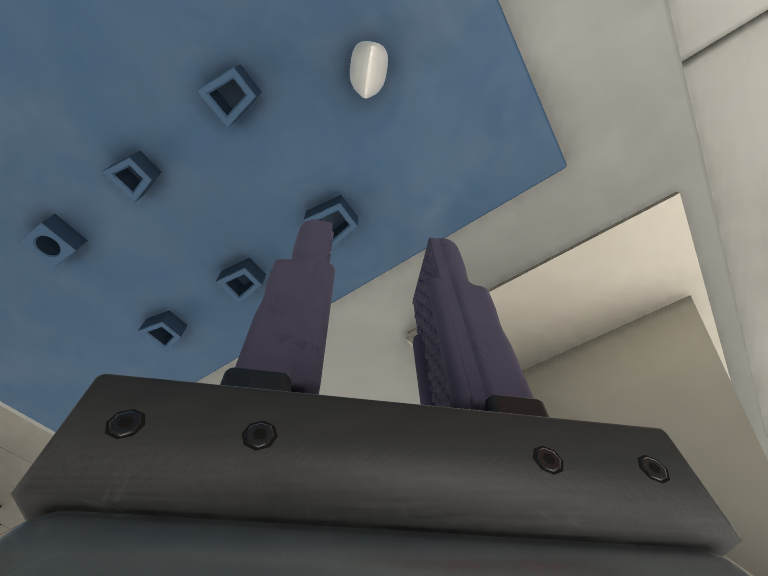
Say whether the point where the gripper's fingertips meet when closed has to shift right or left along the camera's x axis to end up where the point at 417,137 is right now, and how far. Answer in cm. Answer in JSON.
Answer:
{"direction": "right", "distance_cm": 2.1}

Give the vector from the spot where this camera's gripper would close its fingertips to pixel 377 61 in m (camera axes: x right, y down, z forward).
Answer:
(0.000, -0.088, 0.027)

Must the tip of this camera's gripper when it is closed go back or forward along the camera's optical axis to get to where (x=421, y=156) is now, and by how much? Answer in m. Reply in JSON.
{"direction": "forward", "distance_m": 0.074}

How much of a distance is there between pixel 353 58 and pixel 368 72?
0.051 ft

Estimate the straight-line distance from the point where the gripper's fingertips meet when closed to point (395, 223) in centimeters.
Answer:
10.0

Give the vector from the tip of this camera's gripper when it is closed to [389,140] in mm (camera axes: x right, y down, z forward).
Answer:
(6, -69, 69)

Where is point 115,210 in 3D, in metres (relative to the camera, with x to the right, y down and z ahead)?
(-0.153, -0.044, 0.239)

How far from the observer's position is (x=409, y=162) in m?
0.23

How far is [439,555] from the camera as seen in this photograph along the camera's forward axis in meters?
0.05

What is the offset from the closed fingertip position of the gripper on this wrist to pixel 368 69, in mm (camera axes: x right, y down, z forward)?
(-3, -84, 26)

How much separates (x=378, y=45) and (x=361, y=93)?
20 mm

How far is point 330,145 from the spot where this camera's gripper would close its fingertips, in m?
0.10

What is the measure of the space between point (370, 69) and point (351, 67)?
0.02 m

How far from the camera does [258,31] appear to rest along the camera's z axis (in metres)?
0.19

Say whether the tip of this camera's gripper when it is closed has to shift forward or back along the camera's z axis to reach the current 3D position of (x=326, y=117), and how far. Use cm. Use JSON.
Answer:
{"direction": "forward", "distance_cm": 6.1}

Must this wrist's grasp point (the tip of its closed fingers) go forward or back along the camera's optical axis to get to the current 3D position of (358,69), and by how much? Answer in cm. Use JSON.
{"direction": "forward", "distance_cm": 3.1}

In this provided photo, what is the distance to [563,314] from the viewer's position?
11.71 inches

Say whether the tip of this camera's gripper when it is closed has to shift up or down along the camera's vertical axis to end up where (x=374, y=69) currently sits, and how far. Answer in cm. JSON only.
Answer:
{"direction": "up", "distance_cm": 8.5}

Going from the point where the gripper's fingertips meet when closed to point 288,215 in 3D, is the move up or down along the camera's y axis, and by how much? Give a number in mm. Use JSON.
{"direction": "up", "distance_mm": 33}

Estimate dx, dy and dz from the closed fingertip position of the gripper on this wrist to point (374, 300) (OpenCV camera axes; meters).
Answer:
(-0.003, 0.018, 0.136)
